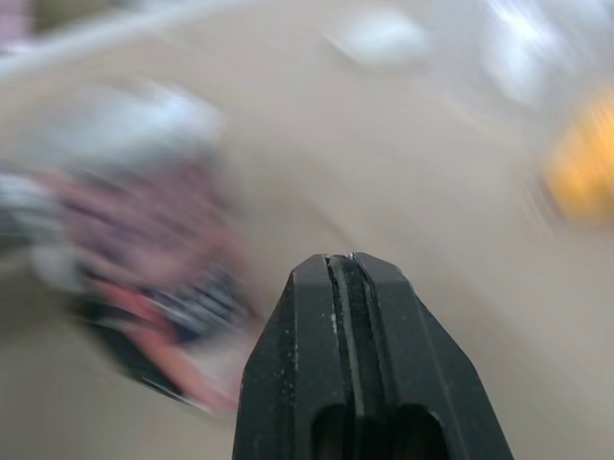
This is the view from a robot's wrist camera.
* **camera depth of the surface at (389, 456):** 2.4 inches
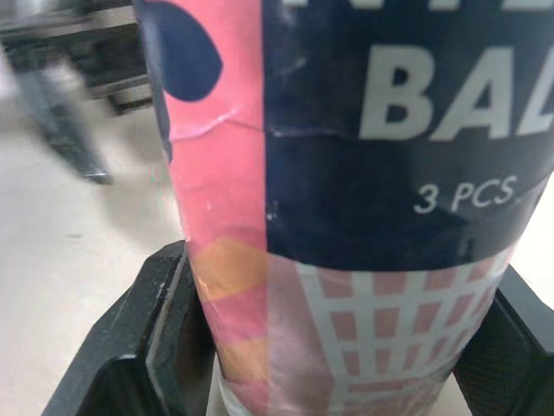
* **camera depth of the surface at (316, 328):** 2.1 inches
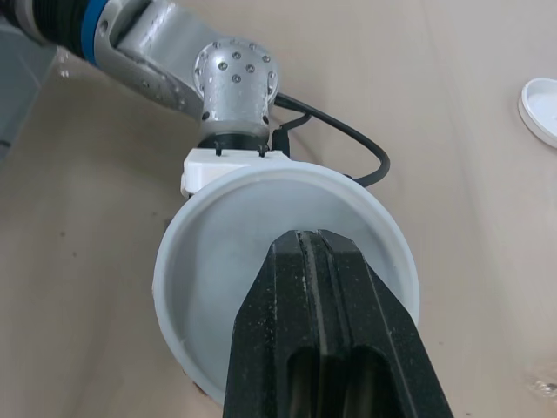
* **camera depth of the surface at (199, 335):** 3.6 inches
